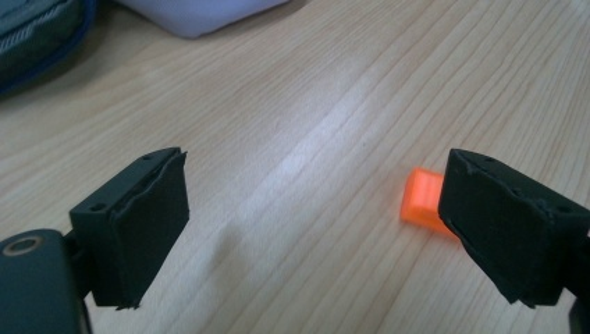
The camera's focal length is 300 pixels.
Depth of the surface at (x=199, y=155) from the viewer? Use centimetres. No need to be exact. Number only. 15
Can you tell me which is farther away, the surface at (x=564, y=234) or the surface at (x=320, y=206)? surface at (x=320, y=206)
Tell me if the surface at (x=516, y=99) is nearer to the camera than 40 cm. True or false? true
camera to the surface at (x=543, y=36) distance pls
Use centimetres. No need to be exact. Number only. 18
